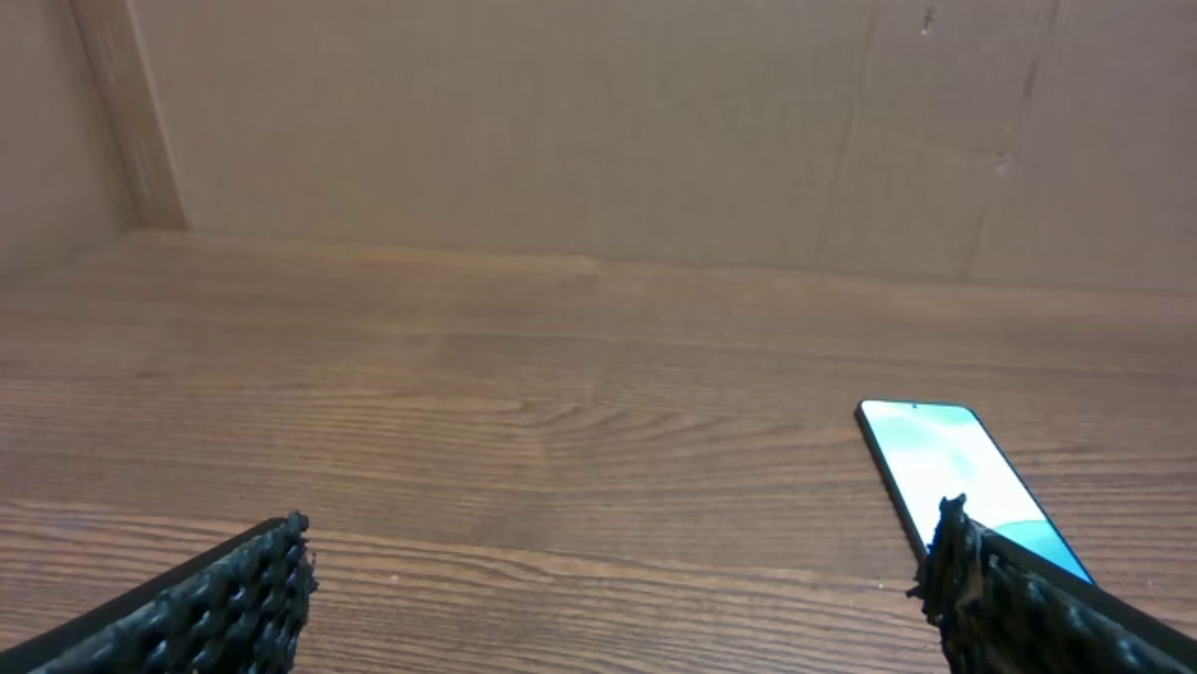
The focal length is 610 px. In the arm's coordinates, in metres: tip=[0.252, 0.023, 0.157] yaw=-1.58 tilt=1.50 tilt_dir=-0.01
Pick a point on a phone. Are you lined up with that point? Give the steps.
Phone: pixel (941, 459)
Where the gripper would land if it went straight down: below the picture
Gap right in the picture: about 0.210 m
Gap up in the picture: about 0.210 m
Picture right, in the arm's axes = (cos(yaw), sin(yaw)) = (cos(-1.58), sin(-1.58)) = (-0.009, -1.000)
Picture up, in the arm's axes = (-sin(yaw), cos(yaw)) = (1.000, -0.009)
Move = gap right * picture right + gap up * picture up = 0.210 * (-0.009, -1.000) + 0.210 * (1.000, -0.009) = (0.208, -0.212) m
Goal = tip + move = (0.252, 0.023) + (0.208, -0.212) = (0.460, -0.189) m
Length of the move = sqrt(0.208^2 + (-0.212)^2) = 0.297 m
Lined up (within 0.02 m)? 0.297 >= 0.02, so no
